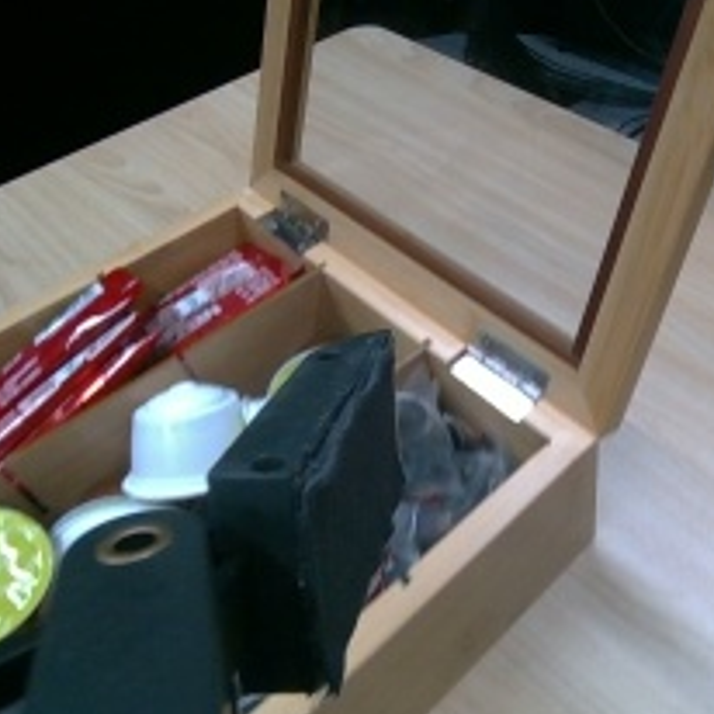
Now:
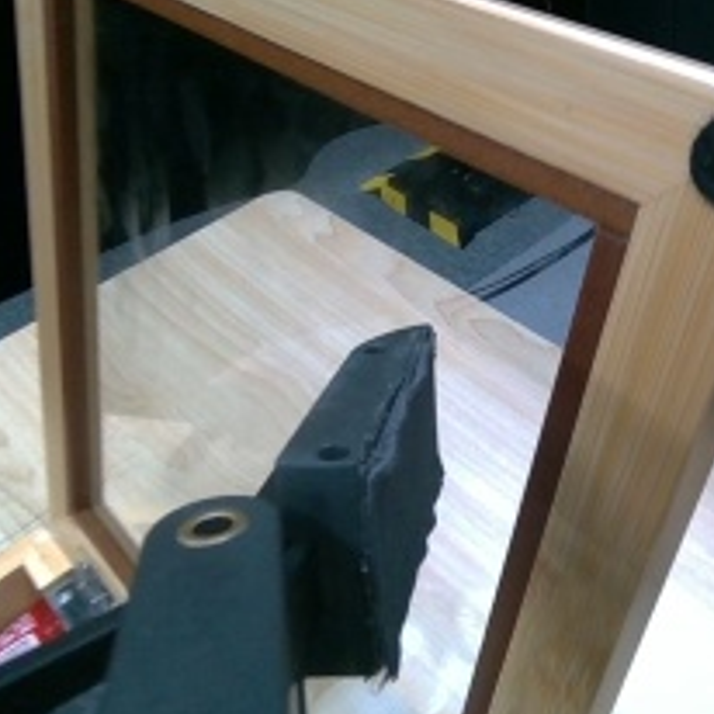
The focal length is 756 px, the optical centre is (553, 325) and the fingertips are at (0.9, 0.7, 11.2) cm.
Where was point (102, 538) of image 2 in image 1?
[305, 180]
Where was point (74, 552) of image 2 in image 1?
[275, 198]
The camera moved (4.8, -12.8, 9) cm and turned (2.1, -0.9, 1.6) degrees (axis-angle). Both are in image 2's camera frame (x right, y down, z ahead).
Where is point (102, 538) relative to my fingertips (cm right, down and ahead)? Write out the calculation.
In image 1: (305, 180)
Lens distortion: small
Without the rotation = (305, 180) rotated by (-2.1, 0.9, -1.6) degrees = (316, 216)
Parallax in y = 216 - 538 = -322 px
Pixels from centre = 216 - 325 = -109 px
Depth = (focal length · move down - pixels from centre · move ahead) / parallax = (756 · (-12.8) - (-109) · 9) / (-322) = (-9676.8 - (-981)) / (-322) = -8695.8 / (-322) = 27.0 cm
Right of the camera ≈ -16.3 cm
Down from the camera ≈ 7.7 cm
Offset = (right, down, depth) - fingertips = (-16.3, 7.7, 27.0) - (0.9, 0.7, 11.2) = (-17.2, 7.0, 15.8) cm
Would the fingertips close on that exact spot? no
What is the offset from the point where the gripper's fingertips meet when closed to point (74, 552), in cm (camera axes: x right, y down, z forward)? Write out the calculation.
In image 1: (275, 198)
Lens distortion: small
Without the rotation = (275, 198) rotated by (-2.1, 0.9, -1.6) degrees = (287, 235)
Parallax in y = 235 - 552 = -317 px
Pixels from centre = 235 - 325 = -90 px
Depth = (focal length · move down - pixels from centre · move ahead) / parallax = (756 · (-12.8) - (-90) · 9) / (-317) = (-9676.8 - (-810)) / (-317) = -8866.8 / (-317) = 28.0 cm
Right of the camera ≈ -17.9 cm
Down from the camera ≈ 8.5 cm
Offset = (right, down, depth) - fingertips = (-17.9, 8.5, 28.0) - (0.9, 0.7, 11.2) = (-18.8, 7.8, 16.8) cm
Would the fingertips close on that exact spot? no
